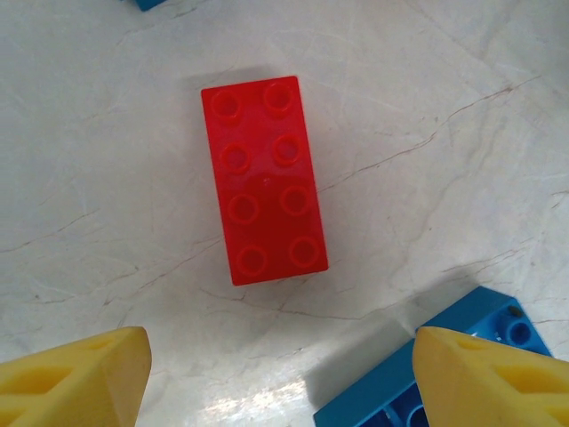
Viewing this photo upside down, on which side of the blue brick at pixel x=388, y=381 does the red eight-stud brick at pixel x=264, y=181 appear: right or left? right
In image terms, which way, right or left, should the gripper shift to go from the blue brick at pixel x=388, y=381 over to the red eight-stud brick at pixel x=264, y=181? left
